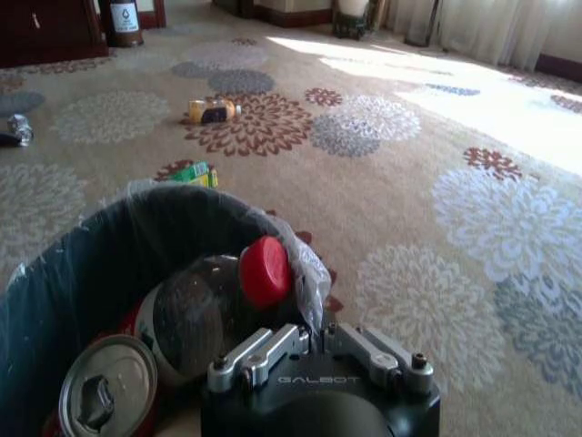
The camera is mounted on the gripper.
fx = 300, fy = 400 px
Straight-line distance, the surface at 528,286 to the surface at 55,147: 150.8 cm.
Relative to the camera, the surface at 528,286 sits at a depth of 74.8 cm.
The surface at 558,222 sits 93.6 cm from the camera.
Going straight from the surface at 456,149 to the surface at 205,296 covers 129.8 cm.
Between the surface at 205,296 and the surface at 255,25, the lens is nearest to the surface at 205,296.
The surface at 55,147 has a depth from the camera of 104.0 cm.
